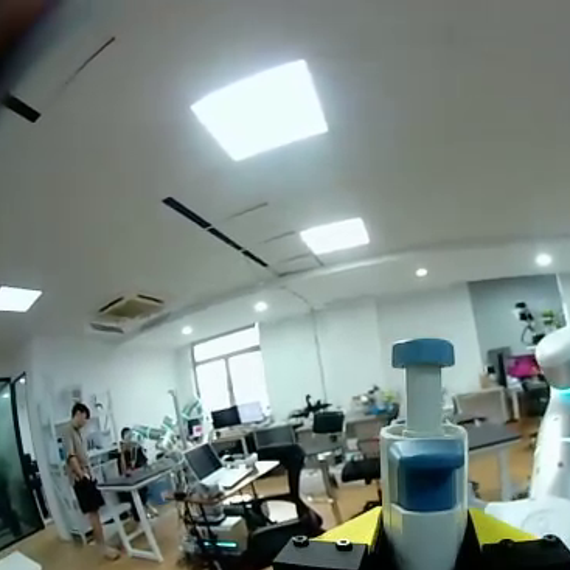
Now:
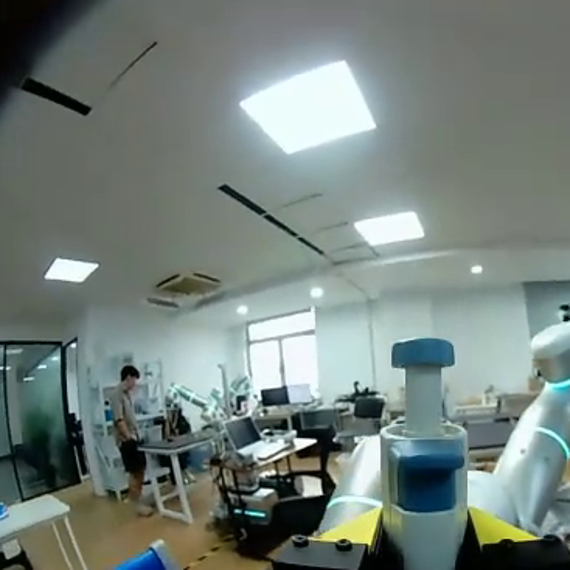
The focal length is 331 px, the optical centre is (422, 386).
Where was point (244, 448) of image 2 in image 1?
[207, 477]
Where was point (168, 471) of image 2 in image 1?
[129, 507]
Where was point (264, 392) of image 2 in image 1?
[215, 414]
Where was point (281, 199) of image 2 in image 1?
[227, 210]
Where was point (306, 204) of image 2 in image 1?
[252, 214]
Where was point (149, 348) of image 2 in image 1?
[96, 378]
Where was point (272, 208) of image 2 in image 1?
[217, 221]
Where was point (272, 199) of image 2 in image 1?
[217, 211]
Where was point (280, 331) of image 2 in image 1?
[225, 350]
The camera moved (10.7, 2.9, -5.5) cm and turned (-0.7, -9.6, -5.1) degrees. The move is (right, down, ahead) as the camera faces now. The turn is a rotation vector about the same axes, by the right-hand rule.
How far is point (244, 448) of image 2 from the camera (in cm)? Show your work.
Match in image 1: (207, 477)
Lens distortion: too large to triangulate
Depth by eye ≈ 202.6 cm
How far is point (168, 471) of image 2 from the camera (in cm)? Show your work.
Match in image 1: (129, 507)
Lens distortion: too large to triangulate
Depth by eye ≈ 351.1 cm
